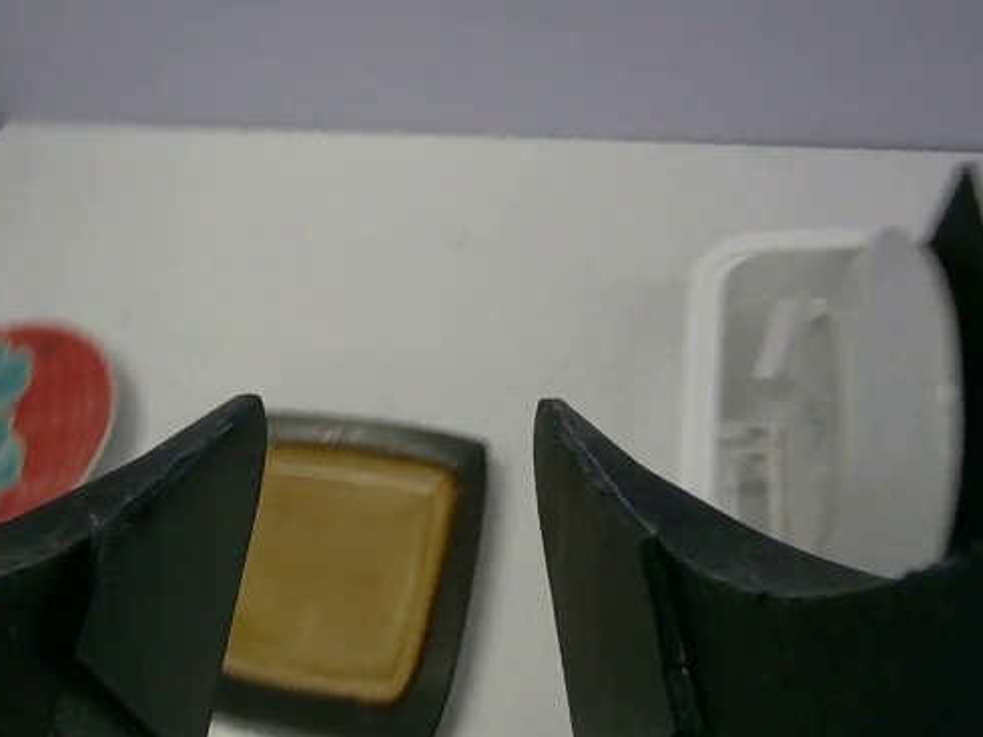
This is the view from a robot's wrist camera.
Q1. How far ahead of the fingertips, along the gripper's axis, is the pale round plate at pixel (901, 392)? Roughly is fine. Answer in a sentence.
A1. The axial distance from the jaws to the pale round plate at pixel (901, 392) is 0.10m.

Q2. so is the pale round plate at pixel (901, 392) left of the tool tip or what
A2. no

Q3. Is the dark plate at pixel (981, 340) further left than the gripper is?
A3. no

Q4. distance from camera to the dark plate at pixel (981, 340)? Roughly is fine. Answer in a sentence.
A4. In this image, the depth of the dark plate at pixel (981, 340) is roughly 0.31m.

